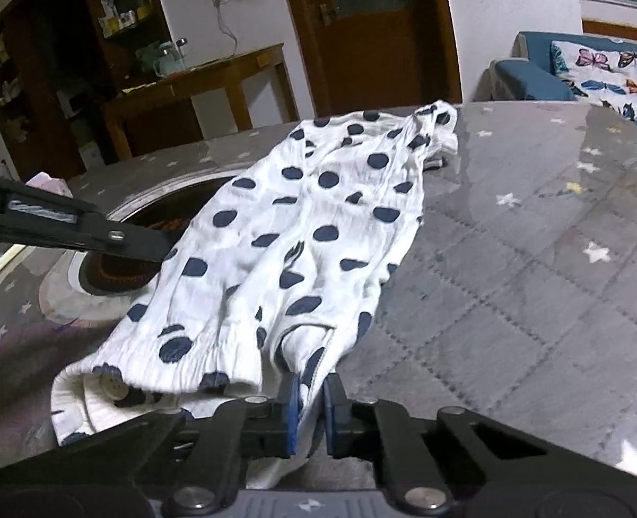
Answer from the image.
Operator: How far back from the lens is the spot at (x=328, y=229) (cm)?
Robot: ~28.2 cm
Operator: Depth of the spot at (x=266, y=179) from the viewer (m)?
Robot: ~0.346 m
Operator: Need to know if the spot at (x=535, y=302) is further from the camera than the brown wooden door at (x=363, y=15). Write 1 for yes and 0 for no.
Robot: 0
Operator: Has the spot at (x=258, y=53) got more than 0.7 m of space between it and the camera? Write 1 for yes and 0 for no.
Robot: 1
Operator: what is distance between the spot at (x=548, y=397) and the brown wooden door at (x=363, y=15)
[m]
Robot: ~2.420 m
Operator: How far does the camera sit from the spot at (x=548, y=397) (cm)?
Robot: ~15.0 cm
